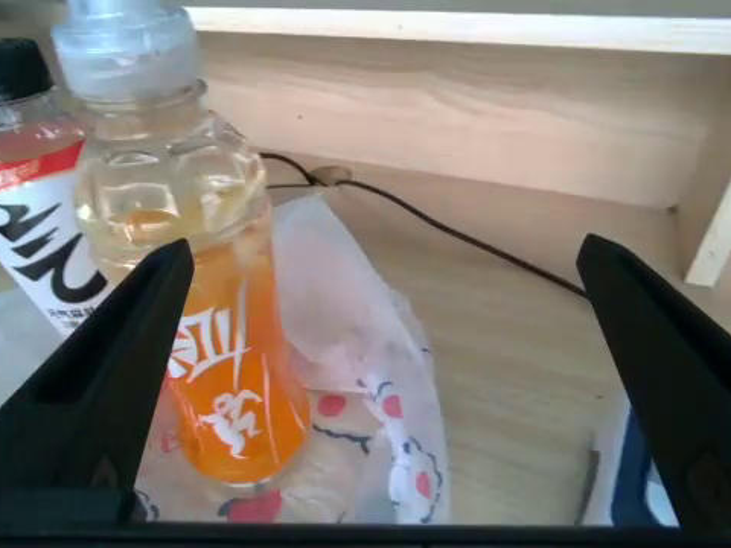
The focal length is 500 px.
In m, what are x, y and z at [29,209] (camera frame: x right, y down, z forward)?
(-0.124, -0.024, 0.184)

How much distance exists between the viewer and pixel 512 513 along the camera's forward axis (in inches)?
9.60

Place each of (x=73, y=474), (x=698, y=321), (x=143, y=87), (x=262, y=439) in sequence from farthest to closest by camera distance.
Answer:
1. (x=262, y=439)
2. (x=143, y=87)
3. (x=698, y=321)
4. (x=73, y=474)

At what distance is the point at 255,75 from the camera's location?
509 millimetres

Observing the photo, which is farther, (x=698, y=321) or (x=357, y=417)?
(x=357, y=417)

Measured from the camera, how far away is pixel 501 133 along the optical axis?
0.450 metres

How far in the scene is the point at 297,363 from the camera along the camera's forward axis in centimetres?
30.8

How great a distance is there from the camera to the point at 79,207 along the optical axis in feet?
0.533

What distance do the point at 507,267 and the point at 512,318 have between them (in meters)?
0.054

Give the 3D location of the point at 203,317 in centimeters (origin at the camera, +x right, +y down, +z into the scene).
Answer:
(-5.7, 1.5, 17.7)

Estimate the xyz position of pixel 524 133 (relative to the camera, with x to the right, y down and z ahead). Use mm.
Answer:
(138, -123, 443)

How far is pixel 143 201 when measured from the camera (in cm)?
15.3

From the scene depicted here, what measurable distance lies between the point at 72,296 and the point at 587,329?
291 mm

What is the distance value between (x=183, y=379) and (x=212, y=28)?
322 mm

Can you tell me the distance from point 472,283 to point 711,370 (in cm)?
29.1

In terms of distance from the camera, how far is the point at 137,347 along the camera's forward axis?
8.8 cm

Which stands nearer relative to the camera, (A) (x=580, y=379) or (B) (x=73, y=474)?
(B) (x=73, y=474)

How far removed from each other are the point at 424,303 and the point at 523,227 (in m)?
0.123

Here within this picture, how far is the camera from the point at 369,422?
0.278 meters

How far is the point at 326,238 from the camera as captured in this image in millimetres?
300

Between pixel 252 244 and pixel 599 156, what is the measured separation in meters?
0.355

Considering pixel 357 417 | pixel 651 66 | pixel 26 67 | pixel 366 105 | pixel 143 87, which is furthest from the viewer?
pixel 366 105

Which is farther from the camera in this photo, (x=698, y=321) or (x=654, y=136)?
(x=654, y=136)
